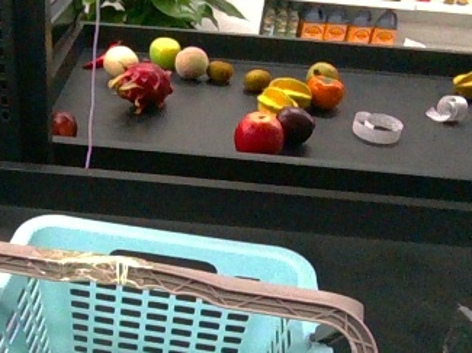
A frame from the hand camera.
**Does the end effector have to travel left to line up with the grey-brown handle? True or false?**
false

**By how much should the gripper move forward to bring its tips level with the grey-brown handle?**
17.8 centimetres ahead.

